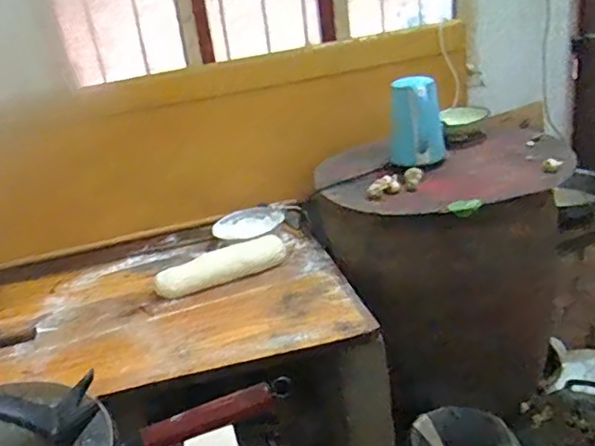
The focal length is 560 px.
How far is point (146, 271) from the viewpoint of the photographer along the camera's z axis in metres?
1.58

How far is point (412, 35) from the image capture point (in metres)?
1.80

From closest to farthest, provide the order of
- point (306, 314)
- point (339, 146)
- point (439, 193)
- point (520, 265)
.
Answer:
point (306, 314) < point (439, 193) < point (520, 265) < point (339, 146)

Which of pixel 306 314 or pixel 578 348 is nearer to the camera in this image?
pixel 306 314

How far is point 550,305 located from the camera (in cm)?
186.4

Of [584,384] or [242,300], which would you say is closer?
[242,300]

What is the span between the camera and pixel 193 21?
67.53 inches

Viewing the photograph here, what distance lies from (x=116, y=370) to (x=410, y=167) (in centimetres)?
92.9

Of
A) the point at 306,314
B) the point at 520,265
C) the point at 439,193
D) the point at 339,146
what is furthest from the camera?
the point at 339,146

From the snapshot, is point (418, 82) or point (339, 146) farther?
point (339, 146)

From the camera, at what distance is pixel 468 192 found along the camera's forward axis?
1.64 meters

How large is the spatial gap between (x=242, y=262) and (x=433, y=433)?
693 millimetres

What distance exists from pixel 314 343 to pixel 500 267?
892mm

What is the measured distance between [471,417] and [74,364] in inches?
42.41

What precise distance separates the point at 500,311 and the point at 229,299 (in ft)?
3.16

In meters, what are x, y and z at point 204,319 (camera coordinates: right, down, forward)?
(-0.225, 0.228, 1.301)

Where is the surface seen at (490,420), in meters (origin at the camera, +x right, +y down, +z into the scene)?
(0.526, 0.545, 1.588)

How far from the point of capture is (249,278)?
1471 millimetres

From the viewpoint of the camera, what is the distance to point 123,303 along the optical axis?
4.503ft

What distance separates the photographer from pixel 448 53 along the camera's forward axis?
1829 mm

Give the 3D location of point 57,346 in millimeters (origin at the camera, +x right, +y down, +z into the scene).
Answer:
(-553, 283, 1231)

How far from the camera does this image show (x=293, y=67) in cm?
189.5

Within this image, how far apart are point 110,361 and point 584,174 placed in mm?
1540
